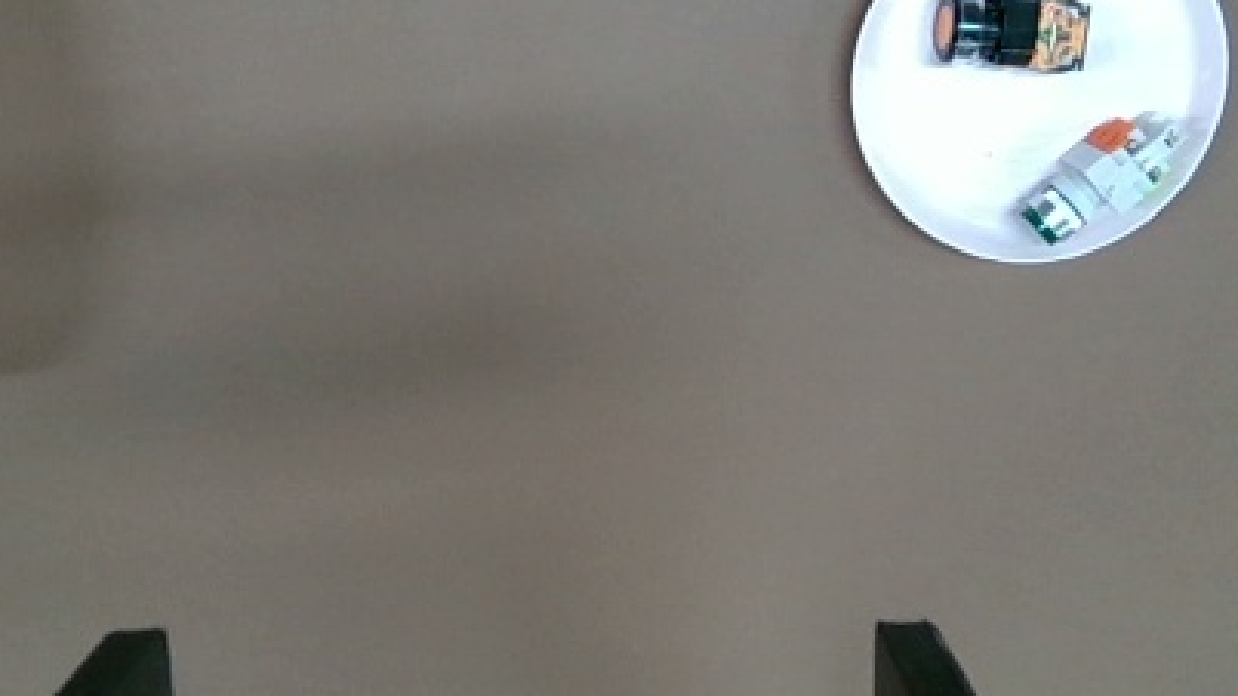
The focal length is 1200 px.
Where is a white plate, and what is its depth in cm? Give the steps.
Location: (959, 140)
Endpoints: (854, 76), (1227, 76)
Apparent span = 1227 - 854 = 373 px
True span ~ 18.4 cm
Distance from the camera = focal length * true span / apparent span = 1200 * 18.4 / 373 = 59.2 cm
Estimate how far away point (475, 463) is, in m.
0.66
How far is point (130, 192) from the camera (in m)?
0.63
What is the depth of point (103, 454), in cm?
66.7
